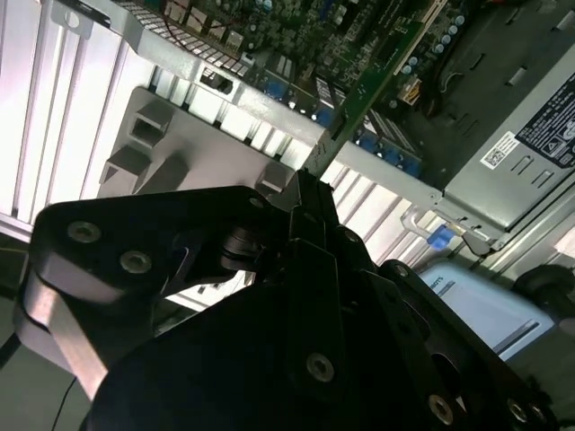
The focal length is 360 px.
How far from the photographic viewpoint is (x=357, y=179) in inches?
17.23

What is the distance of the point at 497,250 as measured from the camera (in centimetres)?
27.7

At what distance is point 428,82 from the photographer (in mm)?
338

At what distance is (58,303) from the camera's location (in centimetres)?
7.0

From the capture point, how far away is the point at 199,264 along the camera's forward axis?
0.106 metres

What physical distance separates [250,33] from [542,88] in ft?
0.807

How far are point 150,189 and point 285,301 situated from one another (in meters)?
0.318

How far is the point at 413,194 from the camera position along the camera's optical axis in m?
0.254

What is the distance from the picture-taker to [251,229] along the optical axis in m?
0.112

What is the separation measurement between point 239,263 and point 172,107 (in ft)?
1.086

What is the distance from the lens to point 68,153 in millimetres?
436

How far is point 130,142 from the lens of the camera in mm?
416

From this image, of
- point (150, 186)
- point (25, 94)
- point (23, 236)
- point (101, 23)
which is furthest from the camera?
point (23, 236)

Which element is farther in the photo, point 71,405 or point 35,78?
point 71,405

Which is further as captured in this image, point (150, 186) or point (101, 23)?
point (150, 186)

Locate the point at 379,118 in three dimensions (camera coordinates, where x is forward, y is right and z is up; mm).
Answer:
(345, 90, 92)

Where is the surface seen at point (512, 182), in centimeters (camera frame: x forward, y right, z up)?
(25.0, 16.0, 2.1)

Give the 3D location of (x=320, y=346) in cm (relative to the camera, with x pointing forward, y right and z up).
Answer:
(7.0, 0.7, -2.6)

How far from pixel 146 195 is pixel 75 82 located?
382 millimetres

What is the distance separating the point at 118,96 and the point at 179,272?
0.368 m

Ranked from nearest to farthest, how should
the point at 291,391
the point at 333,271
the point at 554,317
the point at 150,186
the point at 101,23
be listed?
the point at 291,391 → the point at 333,271 → the point at 101,23 → the point at 150,186 → the point at 554,317

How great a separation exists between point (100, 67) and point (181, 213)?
1.210ft

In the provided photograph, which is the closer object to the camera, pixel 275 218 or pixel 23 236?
pixel 275 218
